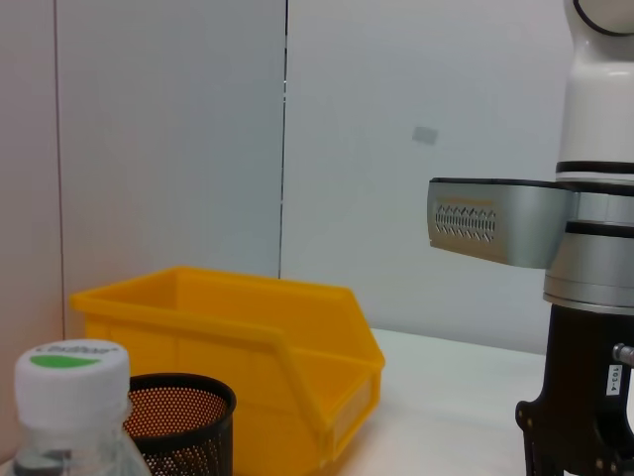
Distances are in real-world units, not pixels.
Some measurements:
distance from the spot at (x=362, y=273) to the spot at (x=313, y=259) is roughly 73 mm
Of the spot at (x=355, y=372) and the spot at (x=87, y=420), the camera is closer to the spot at (x=87, y=420).
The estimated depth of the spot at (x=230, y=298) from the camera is 563 mm.
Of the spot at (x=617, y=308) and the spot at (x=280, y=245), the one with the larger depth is the spot at (x=280, y=245).
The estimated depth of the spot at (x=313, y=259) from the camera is 861 mm.
